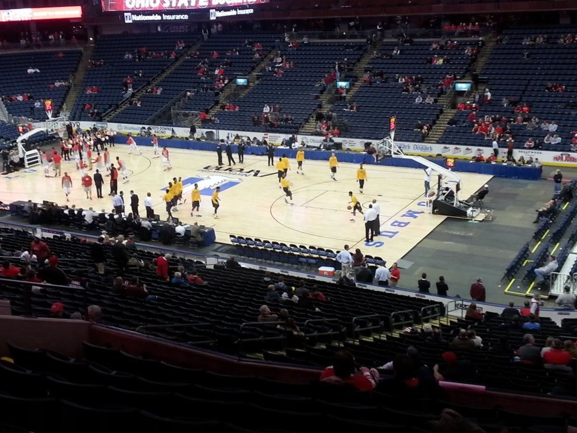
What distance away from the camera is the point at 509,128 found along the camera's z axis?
1395 inches

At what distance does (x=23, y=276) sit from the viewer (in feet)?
39.9

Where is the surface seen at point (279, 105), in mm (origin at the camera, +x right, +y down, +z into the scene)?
(-579, -7100, 43230)

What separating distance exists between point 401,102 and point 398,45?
691cm

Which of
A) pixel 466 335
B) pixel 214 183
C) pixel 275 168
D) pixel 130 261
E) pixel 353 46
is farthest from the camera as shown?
pixel 353 46

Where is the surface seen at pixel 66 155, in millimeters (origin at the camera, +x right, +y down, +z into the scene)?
(-12270, -3394, 37422)

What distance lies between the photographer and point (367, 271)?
20.0m

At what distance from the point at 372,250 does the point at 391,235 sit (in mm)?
1828

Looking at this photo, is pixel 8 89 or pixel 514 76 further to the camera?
pixel 8 89

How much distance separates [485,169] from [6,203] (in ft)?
72.3

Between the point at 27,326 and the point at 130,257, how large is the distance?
10.2 meters

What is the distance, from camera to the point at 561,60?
38.9m

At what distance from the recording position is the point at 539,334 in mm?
13034

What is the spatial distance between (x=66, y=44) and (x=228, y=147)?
2861 cm

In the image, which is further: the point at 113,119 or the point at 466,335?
the point at 113,119

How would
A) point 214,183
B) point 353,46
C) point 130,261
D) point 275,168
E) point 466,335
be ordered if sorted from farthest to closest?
point 353,46 > point 275,168 > point 214,183 > point 130,261 > point 466,335

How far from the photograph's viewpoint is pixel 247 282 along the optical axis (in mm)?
17465

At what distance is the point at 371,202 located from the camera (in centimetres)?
2803

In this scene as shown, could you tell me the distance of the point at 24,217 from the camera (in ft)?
89.6

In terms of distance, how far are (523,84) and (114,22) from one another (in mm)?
34382

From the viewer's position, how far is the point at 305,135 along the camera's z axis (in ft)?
130

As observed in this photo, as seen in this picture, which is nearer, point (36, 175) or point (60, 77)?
point (36, 175)

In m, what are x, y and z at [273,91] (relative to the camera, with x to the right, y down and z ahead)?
(-0.97, -8.29, 44.74)
